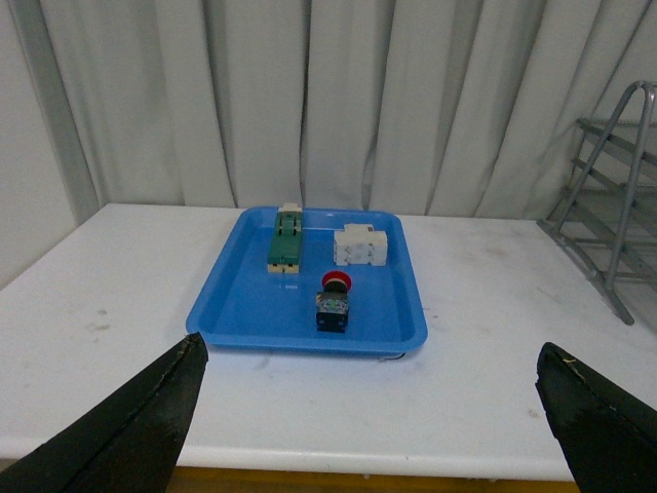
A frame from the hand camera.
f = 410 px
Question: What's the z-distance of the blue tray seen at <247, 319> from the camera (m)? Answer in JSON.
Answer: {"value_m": 0.498}

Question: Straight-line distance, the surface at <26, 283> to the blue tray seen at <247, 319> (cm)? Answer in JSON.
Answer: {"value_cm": 31.2}

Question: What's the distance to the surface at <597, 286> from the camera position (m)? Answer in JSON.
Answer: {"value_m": 0.575}

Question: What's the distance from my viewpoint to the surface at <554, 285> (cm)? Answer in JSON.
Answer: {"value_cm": 57.9}

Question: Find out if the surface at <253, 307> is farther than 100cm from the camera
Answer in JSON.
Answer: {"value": false}

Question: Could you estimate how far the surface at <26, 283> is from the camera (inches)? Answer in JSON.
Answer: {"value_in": 21.4}

